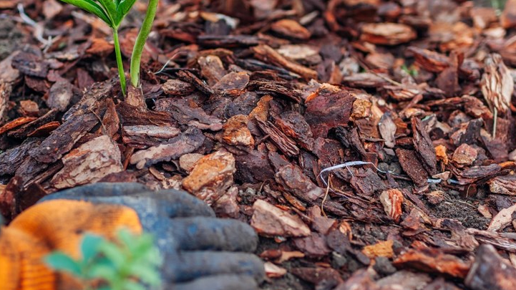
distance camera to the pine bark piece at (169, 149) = 65 centimetres.
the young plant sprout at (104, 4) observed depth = 64 centimetres.
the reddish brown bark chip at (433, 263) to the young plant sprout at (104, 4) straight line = 35 centimetres.
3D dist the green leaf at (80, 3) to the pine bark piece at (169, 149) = 15 centimetres.
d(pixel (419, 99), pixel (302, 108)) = 15 centimetres.
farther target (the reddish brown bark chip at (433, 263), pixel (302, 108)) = Pixel (302, 108).
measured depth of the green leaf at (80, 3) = 64 centimetres.
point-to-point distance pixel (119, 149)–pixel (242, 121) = 12 centimetres.
